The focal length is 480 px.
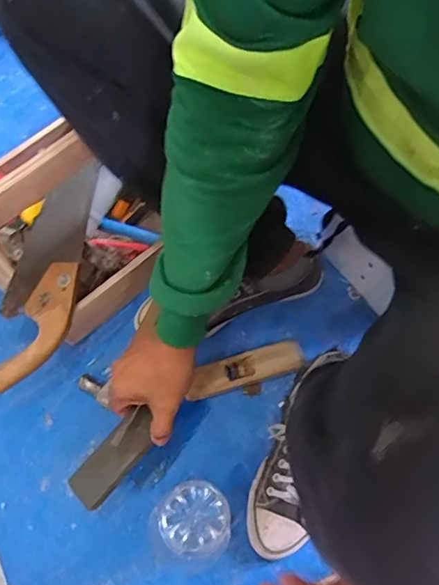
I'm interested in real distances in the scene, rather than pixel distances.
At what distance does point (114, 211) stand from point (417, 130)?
513 mm

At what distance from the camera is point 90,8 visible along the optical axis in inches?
16.37

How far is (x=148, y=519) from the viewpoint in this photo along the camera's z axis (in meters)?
0.636

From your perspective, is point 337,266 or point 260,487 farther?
point 337,266

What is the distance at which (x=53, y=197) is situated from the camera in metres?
0.677

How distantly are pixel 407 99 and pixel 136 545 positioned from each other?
0.611m

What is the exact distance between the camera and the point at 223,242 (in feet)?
1.435

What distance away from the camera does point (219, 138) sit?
0.382 metres

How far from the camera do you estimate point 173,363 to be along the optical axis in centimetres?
51.2

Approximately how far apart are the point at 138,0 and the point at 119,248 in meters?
0.367

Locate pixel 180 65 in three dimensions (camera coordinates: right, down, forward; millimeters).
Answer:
(-28, -162, 354)

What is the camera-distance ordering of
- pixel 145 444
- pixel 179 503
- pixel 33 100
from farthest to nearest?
pixel 33 100 → pixel 179 503 → pixel 145 444

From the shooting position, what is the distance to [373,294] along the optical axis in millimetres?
694

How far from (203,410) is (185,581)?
22.5 cm

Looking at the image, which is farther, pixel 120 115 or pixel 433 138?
pixel 120 115

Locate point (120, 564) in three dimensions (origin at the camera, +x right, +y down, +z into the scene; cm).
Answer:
(-13.4, 36.8, 62.5)

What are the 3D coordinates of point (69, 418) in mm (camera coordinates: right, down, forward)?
(-218, 185, 685)

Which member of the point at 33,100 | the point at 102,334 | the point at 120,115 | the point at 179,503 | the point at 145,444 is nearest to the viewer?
the point at 120,115

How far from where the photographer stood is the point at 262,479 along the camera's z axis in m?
0.627

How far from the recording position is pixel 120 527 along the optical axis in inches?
25.06

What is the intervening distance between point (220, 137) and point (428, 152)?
15.3cm

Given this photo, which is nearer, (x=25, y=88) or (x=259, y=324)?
(x=259, y=324)

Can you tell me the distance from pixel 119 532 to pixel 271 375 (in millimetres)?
301
